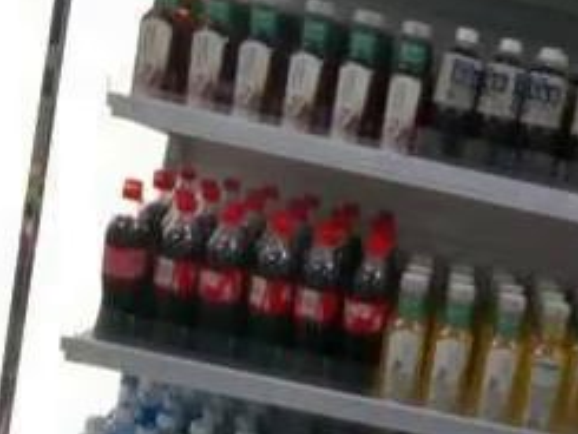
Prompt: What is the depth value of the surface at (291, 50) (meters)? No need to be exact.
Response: about 1.21 m

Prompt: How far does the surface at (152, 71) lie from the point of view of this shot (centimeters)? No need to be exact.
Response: about 123 cm

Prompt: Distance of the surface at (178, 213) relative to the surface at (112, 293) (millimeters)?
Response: about 150 mm

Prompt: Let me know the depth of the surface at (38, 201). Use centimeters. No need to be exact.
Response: about 113 cm

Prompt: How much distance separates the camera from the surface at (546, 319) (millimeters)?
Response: about 1106 mm

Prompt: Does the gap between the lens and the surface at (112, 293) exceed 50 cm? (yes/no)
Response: yes

